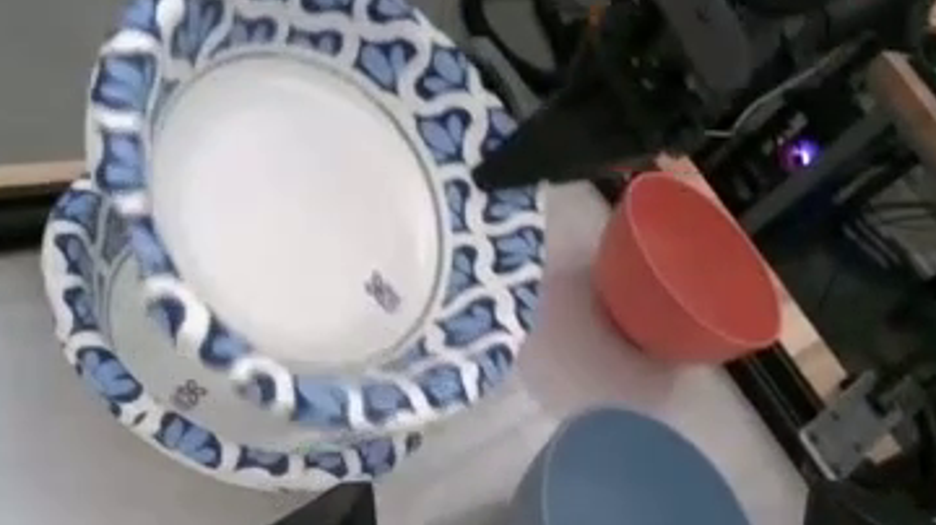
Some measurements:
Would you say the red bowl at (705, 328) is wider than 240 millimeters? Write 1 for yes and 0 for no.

0

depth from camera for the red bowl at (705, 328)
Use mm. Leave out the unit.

577

